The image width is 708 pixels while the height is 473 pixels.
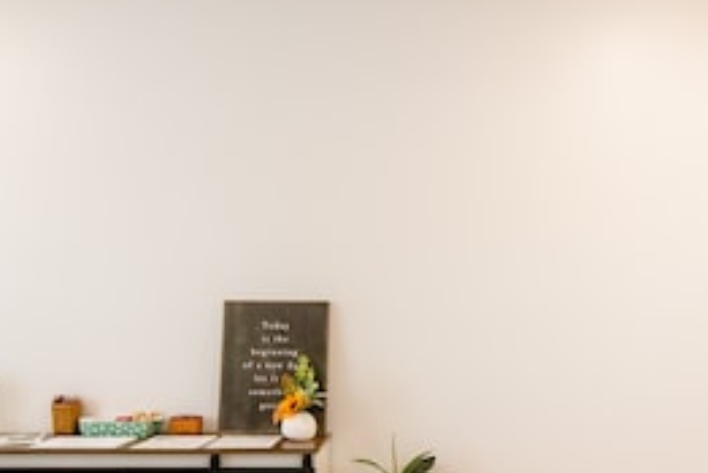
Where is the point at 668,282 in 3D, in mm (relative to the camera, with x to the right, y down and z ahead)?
(1363, 206, 2891)

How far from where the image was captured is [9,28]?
10.8ft

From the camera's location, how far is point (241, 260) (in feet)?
10.0

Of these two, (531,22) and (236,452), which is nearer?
(236,452)

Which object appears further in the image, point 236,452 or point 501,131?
point 501,131

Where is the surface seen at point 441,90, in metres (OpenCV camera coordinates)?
(0.39, -0.61, 3.08)

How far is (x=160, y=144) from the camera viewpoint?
315 centimetres

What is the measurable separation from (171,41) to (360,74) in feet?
2.70

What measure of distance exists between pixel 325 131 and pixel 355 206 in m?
0.35

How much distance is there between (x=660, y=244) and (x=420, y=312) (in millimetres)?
1076

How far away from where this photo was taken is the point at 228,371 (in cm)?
294

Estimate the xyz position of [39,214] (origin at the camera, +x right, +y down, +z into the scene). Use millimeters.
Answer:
(-1320, -65, 3153)

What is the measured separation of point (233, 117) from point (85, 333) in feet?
3.67

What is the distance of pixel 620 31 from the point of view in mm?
3054

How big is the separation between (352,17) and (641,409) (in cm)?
209

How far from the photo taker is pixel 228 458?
2547 mm

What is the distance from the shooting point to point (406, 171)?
10.00 feet

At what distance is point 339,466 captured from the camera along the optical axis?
289 centimetres

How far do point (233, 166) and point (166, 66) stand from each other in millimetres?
518

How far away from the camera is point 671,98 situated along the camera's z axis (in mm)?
2994

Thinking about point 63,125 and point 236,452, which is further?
point 63,125
